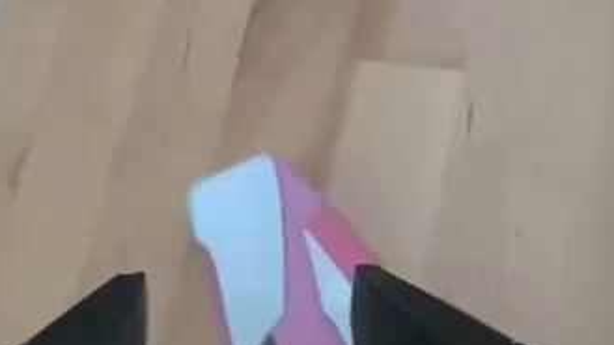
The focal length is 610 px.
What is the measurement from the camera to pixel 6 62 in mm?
289

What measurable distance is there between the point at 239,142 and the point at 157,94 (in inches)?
1.87

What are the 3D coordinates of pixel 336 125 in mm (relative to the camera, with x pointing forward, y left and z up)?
(251, -11, 19)

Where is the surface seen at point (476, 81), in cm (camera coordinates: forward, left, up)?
(24.8, -6.3, 3.5)

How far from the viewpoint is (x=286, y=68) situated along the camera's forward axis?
26.2 cm

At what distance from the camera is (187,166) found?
0.256m

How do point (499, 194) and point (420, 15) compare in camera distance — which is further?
point (420, 15)

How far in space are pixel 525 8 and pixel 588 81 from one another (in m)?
0.037

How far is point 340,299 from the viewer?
0.194 m

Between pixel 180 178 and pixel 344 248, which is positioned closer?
pixel 344 248

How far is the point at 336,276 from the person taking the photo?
0.196 m

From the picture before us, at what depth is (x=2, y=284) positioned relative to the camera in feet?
0.832

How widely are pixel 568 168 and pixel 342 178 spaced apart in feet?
0.258

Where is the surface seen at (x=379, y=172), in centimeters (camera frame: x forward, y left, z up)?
(24.3, -2.7, 0.0)

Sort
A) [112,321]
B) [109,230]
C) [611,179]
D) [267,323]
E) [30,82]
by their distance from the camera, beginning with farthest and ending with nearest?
[30,82]
[109,230]
[611,179]
[267,323]
[112,321]

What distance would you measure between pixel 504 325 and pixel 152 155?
153 mm

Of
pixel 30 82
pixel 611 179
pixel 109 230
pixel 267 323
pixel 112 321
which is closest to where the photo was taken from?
pixel 112 321

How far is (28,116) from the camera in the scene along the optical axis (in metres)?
0.277

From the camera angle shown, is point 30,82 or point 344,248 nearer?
point 344,248

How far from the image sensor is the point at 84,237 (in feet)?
0.833

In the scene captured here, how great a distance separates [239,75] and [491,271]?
5.01 inches

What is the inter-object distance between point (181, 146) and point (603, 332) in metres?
0.169

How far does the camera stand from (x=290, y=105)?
0.257 m
